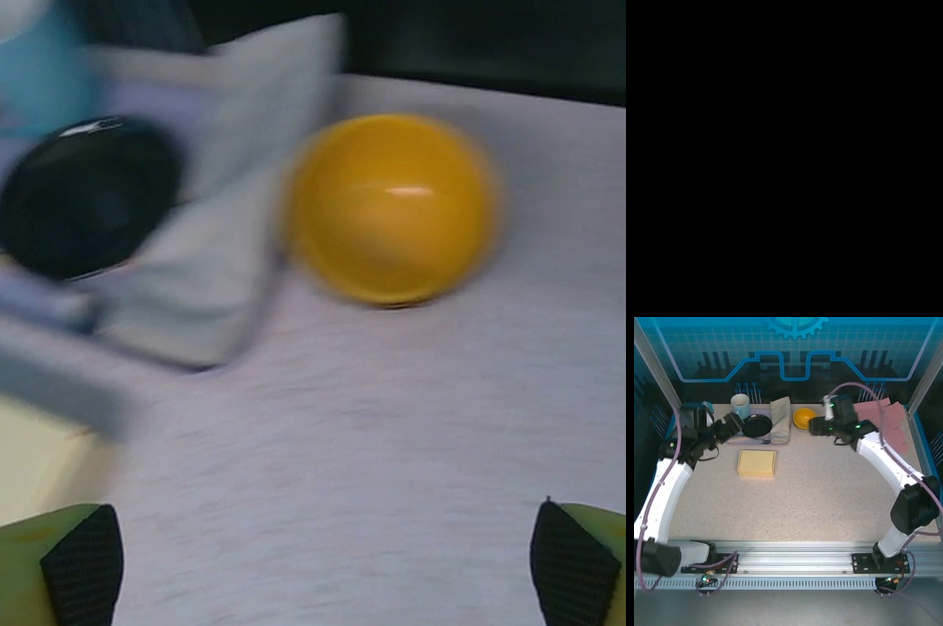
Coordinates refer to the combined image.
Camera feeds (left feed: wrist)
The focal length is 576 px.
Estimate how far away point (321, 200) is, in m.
0.329
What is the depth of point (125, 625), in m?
0.313
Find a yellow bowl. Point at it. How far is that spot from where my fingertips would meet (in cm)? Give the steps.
Where the fingertips would meet: at (327, 532), depth ≈ 9.3 cm
Yellow bowl: at (393, 209), depth ≈ 33.8 cm
Ahead = object depth - fingertip depth = 33.8 - 9.3 = 24.5 cm
Right of the fingertips ≈ 4.3 cm
Down from the fingertips ≈ -10.0 cm
Straight-line distance = √(ahead² + right² + down²) = √(24.5² + 4.3² + (-10.0)²) = 26.8 cm
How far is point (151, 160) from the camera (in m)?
0.420
